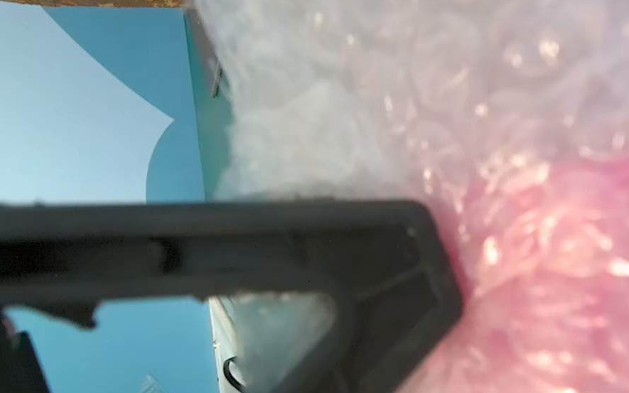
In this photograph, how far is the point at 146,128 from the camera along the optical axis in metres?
0.68

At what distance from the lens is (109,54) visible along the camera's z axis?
2.081 ft

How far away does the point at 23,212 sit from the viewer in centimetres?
6.5

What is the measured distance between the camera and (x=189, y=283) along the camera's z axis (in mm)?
72

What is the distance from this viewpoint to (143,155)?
685 millimetres
